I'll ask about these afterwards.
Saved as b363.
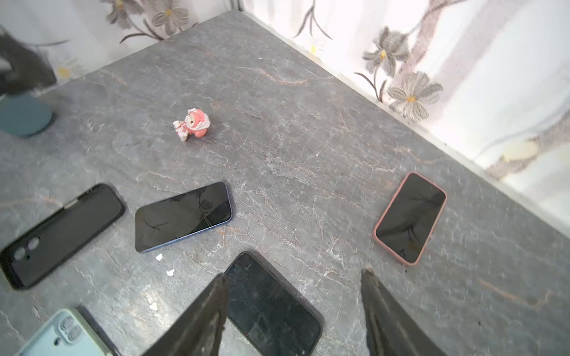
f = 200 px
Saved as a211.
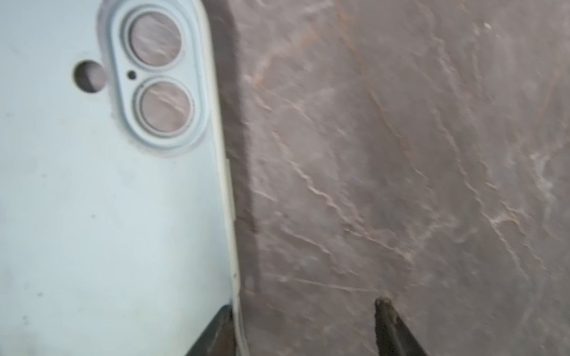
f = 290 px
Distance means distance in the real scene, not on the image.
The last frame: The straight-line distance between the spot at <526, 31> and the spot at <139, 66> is 14.3 cm.
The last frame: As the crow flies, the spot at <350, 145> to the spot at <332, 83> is 2.1 cm.
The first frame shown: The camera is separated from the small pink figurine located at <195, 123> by 37.3 cm.
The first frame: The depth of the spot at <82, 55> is 47.7 cm.
